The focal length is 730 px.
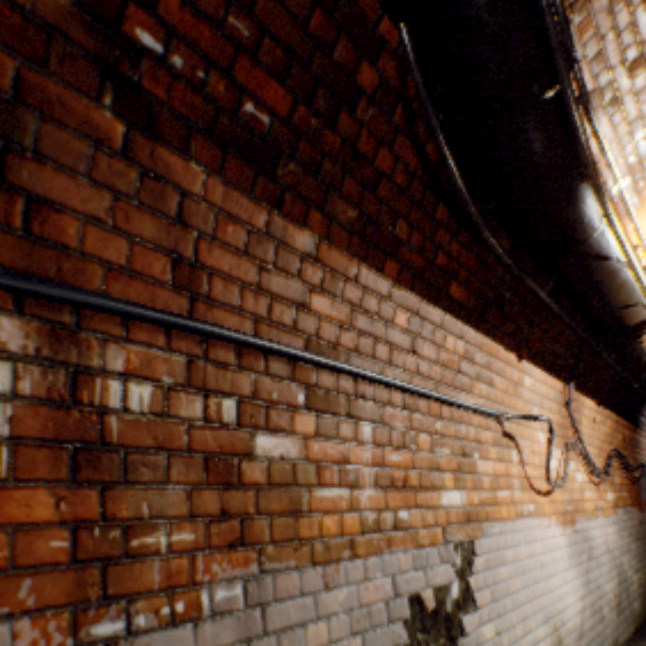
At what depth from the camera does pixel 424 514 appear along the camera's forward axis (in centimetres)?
342

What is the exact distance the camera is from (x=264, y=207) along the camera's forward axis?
8.22 feet

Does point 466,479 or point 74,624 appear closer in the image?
point 74,624

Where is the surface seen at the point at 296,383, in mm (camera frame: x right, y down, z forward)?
(-82, 231, 2638)

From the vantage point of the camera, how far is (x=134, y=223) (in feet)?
6.69

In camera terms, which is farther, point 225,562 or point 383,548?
point 383,548

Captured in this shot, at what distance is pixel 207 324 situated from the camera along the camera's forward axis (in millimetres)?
2168

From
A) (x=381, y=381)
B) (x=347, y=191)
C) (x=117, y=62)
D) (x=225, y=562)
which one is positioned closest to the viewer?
(x=117, y=62)

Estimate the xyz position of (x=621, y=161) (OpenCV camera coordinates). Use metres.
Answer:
(1.98, -1.04, 4.80)

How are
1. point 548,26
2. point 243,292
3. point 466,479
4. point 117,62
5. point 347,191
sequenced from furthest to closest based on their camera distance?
point 466,479, point 347,191, point 548,26, point 243,292, point 117,62

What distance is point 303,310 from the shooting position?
272cm

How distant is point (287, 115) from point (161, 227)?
0.67 m

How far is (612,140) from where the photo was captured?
4528mm

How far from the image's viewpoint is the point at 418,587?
3.16 m

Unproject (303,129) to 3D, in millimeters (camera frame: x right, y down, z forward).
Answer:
(-50, -640, 2607)

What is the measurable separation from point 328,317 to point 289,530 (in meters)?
0.85

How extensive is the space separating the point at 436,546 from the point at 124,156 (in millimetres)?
2360

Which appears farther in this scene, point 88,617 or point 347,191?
point 347,191

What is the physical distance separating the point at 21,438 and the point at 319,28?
162 cm

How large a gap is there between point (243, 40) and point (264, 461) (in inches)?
50.4

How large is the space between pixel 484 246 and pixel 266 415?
2.08 metres

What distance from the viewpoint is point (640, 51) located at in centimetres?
395

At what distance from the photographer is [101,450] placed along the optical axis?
184 cm
